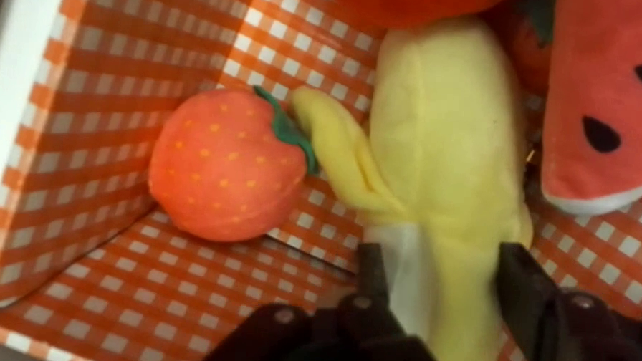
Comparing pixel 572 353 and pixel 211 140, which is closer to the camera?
pixel 572 353

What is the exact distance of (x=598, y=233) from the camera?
17.9 cm

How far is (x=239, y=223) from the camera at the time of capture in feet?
0.59

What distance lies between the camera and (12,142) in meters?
0.12

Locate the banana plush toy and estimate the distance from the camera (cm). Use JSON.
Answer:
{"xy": [453, 145], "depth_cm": 16.6}

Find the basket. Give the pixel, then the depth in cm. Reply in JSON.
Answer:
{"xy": [87, 151], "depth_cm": 14.1}

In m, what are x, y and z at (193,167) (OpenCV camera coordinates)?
(-0.041, -0.004, 0.172)

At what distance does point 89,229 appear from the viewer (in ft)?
0.53

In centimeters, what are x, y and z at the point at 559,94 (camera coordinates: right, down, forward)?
(6.8, -2.5, 14.9)

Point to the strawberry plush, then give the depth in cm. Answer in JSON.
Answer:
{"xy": [228, 165], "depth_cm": 17.2}

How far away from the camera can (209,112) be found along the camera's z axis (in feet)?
0.57

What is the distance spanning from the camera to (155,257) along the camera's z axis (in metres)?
0.18

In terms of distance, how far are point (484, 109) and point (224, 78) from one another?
0.10m

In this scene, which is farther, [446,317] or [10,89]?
[446,317]

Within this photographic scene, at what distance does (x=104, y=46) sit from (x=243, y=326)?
73 mm

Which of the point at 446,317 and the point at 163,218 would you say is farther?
the point at 163,218

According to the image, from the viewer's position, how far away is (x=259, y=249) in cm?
21.3

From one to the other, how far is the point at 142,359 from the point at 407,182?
0.10 m

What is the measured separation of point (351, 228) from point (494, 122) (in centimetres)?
8.2

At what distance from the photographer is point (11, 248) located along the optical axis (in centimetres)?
12.9
